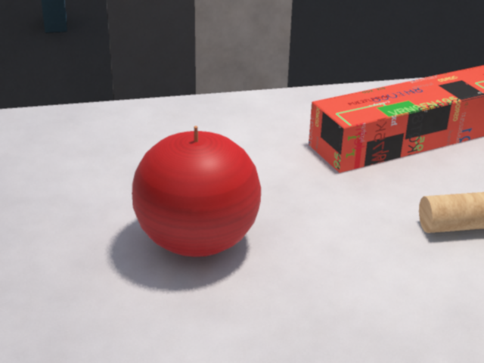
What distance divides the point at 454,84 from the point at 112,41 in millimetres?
1229

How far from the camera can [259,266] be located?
1.642 ft

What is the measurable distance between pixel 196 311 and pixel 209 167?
0.085 metres

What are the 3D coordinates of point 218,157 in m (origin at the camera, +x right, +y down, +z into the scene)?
(-0.014, -0.014, 0.472)

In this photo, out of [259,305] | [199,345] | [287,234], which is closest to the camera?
[199,345]

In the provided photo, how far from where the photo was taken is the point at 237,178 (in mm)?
472

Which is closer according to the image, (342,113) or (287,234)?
(287,234)

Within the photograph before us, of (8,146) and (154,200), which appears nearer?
(154,200)

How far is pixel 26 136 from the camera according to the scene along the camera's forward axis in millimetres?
635

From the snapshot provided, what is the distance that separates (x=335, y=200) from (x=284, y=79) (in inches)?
69.35

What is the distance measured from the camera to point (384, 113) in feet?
1.955

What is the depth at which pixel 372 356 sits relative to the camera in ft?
1.429

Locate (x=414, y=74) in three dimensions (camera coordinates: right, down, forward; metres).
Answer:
(0.591, -0.368, 2.697)

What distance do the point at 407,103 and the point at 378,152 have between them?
0.150ft

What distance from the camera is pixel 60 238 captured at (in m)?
0.521

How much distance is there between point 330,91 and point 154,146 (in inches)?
10.65

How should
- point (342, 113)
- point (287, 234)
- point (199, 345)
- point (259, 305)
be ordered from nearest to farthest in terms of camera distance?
point (199, 345)
point (259, 305)
point (287, 234)
point (342, 113)

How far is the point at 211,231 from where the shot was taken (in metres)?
0.469

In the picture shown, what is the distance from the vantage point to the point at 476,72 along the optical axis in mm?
662

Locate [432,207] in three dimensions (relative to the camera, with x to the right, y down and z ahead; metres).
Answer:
(0.126, 0.017, 0.519)

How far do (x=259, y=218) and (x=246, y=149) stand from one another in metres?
0.096

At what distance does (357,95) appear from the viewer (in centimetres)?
62.0

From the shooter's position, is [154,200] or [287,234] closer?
[154,200]
